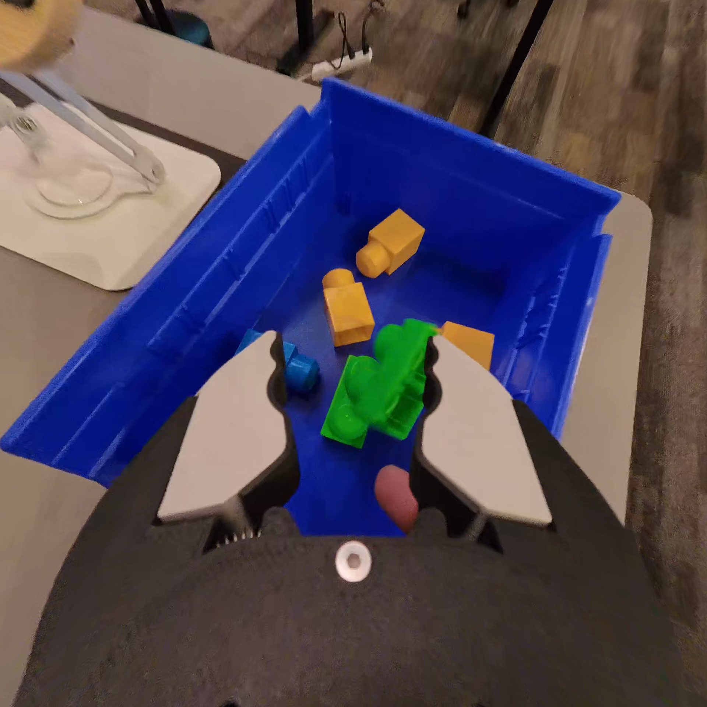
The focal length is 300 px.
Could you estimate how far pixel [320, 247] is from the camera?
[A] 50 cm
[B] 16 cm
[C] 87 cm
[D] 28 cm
D
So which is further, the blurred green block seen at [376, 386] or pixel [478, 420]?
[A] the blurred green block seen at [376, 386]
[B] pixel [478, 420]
A
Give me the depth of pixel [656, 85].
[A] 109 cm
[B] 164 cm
B
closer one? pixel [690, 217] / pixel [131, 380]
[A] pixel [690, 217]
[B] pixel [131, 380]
B
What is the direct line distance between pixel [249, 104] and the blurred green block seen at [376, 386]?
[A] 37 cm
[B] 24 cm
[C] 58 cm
A
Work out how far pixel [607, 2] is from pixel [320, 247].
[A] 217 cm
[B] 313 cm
B
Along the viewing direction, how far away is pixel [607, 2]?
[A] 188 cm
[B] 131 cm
A
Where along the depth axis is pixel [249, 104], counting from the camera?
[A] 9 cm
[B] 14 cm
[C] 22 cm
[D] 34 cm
D
